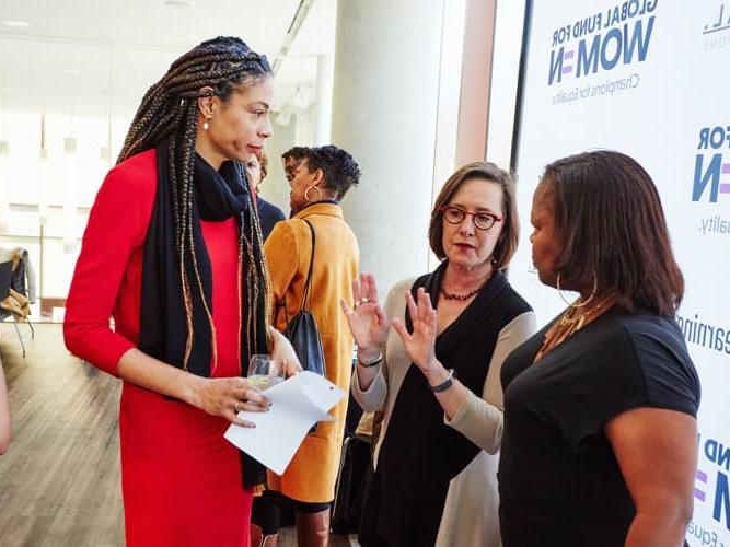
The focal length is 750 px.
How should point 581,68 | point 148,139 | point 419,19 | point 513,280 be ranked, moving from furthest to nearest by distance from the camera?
point 419,19
point 513,280
point 581,68
point 148,139

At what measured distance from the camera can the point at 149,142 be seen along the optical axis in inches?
69.5

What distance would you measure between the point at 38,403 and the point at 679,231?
18.2 feet

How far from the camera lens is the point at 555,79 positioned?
2850mm

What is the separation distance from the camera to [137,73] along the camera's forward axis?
10.3 metres

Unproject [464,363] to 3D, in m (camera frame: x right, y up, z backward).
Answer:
(0.25, -0.23, -1.87)

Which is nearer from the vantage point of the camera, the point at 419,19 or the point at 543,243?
the point at 543,243

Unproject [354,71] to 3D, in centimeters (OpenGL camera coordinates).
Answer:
(-6, 119, -439)

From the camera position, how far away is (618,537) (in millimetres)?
1323

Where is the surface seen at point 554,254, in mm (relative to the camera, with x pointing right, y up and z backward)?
(365, 37, -1443)

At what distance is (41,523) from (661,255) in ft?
11.5

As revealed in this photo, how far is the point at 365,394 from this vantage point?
6.53ft

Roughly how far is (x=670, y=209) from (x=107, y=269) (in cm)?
139

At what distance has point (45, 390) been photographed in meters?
6.54

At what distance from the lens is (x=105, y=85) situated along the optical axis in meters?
11.0

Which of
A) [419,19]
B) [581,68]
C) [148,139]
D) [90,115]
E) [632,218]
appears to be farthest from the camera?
[90,115]

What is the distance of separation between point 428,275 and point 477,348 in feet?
1.13

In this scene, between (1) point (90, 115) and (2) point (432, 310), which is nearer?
(2) point (432, 310)

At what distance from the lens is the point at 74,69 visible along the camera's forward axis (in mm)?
10016

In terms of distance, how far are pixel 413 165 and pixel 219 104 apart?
8.95ft

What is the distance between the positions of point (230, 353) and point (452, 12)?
3.46m

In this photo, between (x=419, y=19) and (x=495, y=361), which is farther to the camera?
(x=419, y=19)

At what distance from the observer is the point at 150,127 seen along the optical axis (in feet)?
5.79
